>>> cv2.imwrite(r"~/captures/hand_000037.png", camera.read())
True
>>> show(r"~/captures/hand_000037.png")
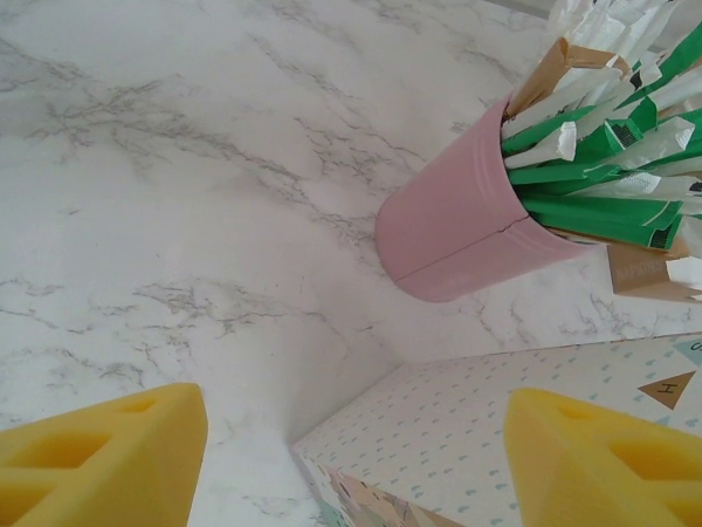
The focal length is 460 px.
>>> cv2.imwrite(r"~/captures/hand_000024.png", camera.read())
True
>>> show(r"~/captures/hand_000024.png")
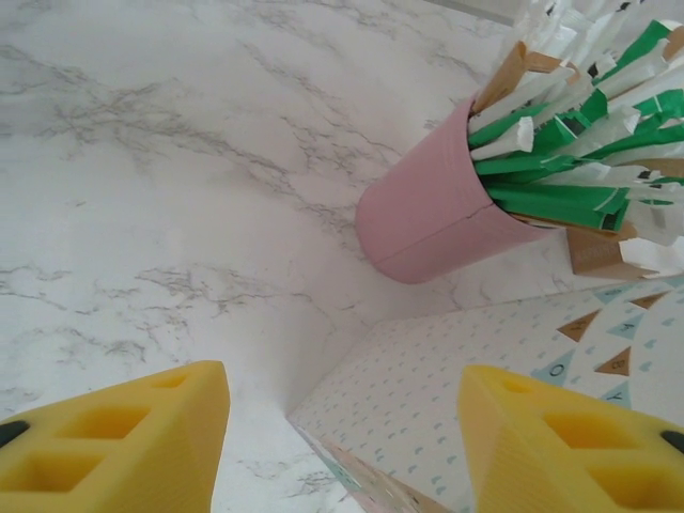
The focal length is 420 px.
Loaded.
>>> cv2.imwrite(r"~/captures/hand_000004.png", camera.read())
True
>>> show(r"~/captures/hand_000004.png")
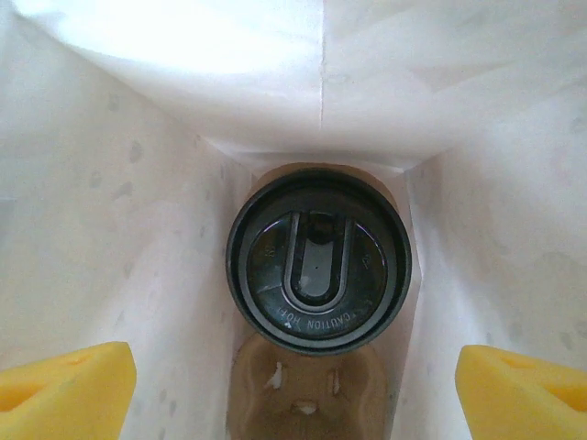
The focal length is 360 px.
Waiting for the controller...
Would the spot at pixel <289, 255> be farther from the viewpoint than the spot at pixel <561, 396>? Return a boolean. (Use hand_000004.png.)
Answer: True
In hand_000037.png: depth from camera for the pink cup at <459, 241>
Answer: 28.1 centimetres.
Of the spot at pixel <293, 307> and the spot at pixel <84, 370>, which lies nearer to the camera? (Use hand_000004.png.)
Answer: The spot at pixel <84, 370>.
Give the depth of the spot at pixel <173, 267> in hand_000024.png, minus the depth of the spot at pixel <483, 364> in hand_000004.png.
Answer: 22.9 centimetres.
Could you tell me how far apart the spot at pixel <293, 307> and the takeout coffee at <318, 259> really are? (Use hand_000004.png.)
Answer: 2.4 centimetres.
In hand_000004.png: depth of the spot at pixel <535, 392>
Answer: 6.6 centimetres.
